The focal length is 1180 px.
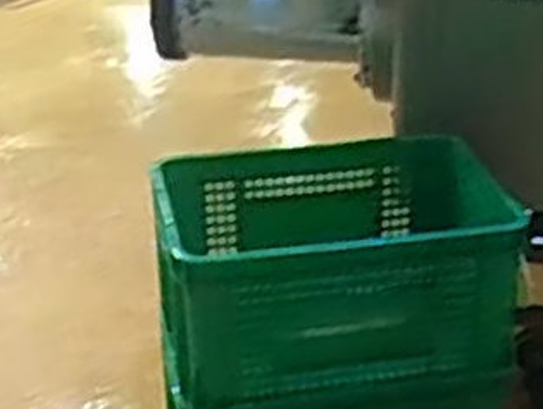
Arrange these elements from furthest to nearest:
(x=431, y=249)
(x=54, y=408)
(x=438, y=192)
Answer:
1. (x=54, y=408)
2. (x=438, y=192)
3. (x=431, y=249)

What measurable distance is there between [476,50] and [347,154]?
0.296 m

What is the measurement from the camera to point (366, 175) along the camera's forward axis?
1876mm

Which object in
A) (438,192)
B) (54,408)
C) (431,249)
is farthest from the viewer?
(54,408)

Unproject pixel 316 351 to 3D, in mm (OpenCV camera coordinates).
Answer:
(63, 207, 1648)

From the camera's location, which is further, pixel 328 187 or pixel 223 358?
pixel 328 187

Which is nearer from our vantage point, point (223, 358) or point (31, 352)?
point (223, 358)

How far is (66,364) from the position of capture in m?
2.628

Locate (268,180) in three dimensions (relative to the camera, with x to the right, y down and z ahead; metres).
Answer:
(-0.005, -0.037, 1.842)

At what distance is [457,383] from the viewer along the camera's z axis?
5.640ft

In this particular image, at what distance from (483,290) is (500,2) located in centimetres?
52.2

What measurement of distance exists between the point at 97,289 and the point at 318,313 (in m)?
1.360

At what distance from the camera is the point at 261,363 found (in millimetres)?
1637

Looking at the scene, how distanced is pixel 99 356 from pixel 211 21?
33.63 inches

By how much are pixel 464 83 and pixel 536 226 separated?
31.9 centimetres

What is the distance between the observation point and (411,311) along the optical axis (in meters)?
1.631

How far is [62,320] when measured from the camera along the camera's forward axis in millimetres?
2779

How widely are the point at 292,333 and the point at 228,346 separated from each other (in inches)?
3.54

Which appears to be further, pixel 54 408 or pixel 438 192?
pixel 54 408

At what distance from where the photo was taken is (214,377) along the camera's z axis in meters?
1.632

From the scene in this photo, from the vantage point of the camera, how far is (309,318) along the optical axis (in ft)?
5.305

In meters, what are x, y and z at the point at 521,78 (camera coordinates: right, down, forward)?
(0.422, -0.212, 1.979)

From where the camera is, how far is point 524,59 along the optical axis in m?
1.955
